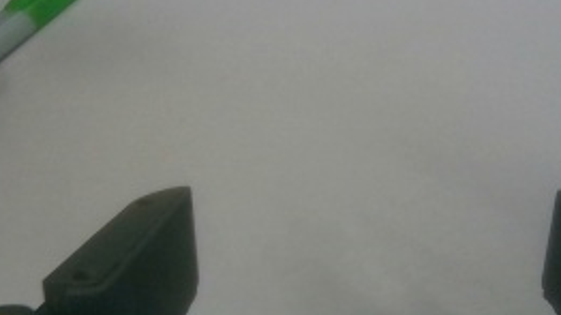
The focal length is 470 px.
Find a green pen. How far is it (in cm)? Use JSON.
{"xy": [41, 1], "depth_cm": 30.1}
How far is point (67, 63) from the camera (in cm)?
27.7
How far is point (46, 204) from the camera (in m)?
0.213
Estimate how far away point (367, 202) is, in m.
0.188
